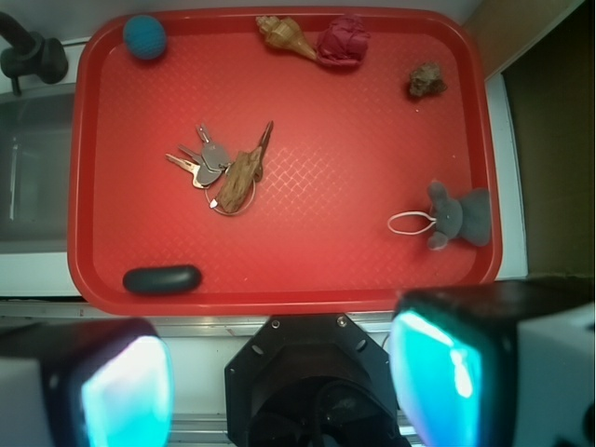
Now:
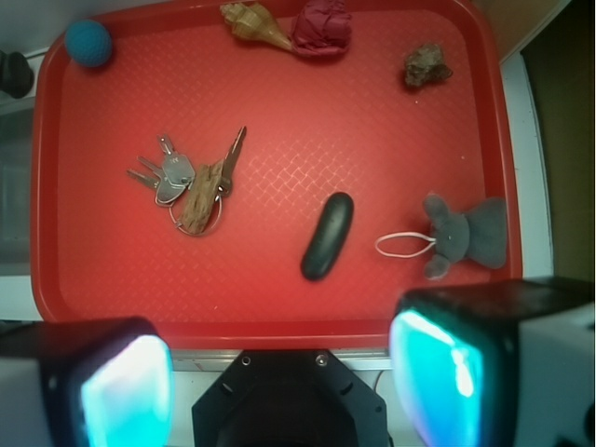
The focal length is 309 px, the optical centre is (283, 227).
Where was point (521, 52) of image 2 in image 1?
[502, 73]
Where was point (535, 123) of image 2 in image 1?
[511, 131]
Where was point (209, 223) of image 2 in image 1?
[242, 203]
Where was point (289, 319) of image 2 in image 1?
[311, 289]
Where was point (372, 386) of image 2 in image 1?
[382, 345]
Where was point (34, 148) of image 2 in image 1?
[74, 130]
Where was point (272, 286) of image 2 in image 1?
[296, 260]
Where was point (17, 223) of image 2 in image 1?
[48, 200]
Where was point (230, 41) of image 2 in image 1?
[261, 48]
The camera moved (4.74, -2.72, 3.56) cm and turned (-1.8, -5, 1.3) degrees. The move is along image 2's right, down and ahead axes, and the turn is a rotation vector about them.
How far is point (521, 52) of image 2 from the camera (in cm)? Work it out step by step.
Same point in image 1: (502, 73)
Lens distortion: too large to triangulate
Estimated depth ≈ 24.9 cm
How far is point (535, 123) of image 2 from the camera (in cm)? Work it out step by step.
Same point in image 1: (511, 131)
Lens distortion: too large to triangulate
Estimated depth ≈ 24.6 cm
